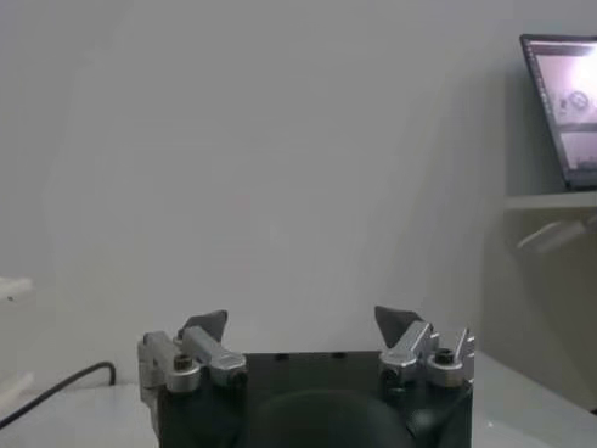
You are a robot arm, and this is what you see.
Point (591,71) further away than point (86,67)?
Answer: Yes.
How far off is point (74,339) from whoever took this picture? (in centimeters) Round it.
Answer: 54
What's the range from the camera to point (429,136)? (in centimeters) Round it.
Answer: 67
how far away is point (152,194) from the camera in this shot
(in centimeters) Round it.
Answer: 57
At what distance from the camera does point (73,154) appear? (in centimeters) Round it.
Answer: 54
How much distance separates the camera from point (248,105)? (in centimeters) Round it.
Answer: 60
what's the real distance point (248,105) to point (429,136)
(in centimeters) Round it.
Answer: 30
